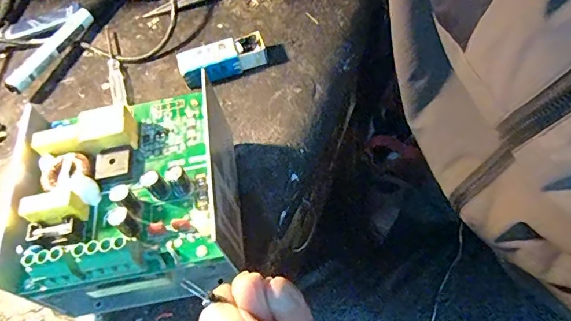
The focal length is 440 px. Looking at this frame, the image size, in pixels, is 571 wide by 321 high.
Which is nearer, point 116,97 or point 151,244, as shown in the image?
point 151,244

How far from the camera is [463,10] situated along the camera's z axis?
8.31 inches

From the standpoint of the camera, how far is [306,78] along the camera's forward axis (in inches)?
13.55

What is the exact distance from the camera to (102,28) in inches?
15.79

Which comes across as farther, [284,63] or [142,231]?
[284,63]

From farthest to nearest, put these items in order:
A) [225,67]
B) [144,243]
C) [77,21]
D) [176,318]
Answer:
[77,21], [225,67], [176,318], [144,243]

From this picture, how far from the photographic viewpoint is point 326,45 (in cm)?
35.9

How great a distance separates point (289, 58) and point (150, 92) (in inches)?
4.59

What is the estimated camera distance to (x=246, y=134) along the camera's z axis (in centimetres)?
32.6

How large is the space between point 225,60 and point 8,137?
0.187m

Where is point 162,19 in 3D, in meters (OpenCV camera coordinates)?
(-0.111, -0.128, 0.392)

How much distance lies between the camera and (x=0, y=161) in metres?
0.342

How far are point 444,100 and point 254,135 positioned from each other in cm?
15.6

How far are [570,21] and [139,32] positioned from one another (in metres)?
0.334

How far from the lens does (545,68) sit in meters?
0.192

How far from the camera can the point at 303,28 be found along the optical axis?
0.368 m

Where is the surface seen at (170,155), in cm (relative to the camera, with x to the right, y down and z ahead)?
(-6.5, -0.3, 25.0)

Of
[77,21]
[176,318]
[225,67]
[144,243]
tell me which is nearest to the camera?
[144,243]

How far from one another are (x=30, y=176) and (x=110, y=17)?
0.219 metres

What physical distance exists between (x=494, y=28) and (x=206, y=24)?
0.256 metres

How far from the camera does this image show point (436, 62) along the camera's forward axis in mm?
332

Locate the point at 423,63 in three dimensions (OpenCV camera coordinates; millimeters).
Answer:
(103, -73, 332)

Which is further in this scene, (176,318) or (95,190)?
(176,318)
